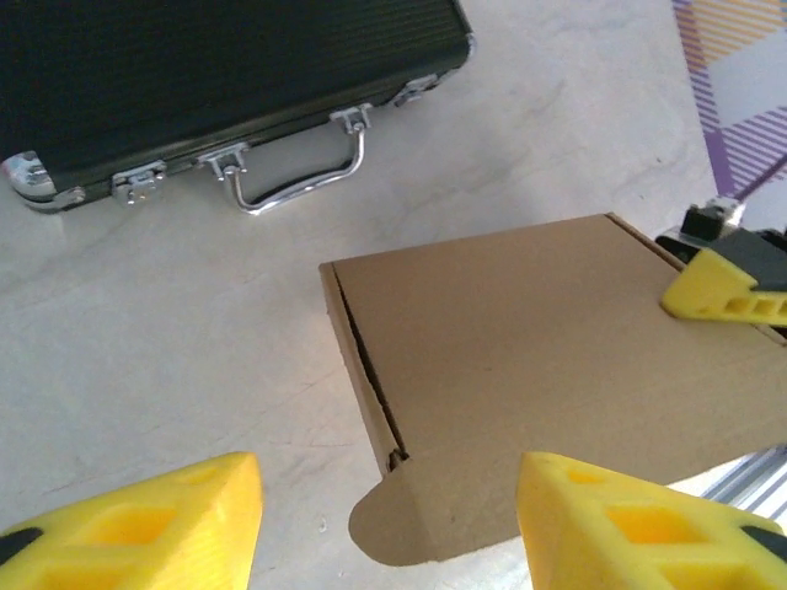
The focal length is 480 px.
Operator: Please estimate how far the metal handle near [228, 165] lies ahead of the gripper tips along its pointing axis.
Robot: 21.8 centimeters
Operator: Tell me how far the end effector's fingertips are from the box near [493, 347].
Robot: 14.8 centimeters
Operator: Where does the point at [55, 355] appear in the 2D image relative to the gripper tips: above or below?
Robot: above
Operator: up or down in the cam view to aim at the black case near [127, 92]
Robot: up
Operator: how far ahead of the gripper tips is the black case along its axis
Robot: 17.9 centimeters
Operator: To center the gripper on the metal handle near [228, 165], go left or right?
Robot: left
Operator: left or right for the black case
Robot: left
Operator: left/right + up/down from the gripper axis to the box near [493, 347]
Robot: right by 5.1 centimeters / down by 5.1 centimeters
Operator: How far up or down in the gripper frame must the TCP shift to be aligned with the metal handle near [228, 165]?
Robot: up by 1.8 centimeters
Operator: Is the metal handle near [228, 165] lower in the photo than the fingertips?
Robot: no
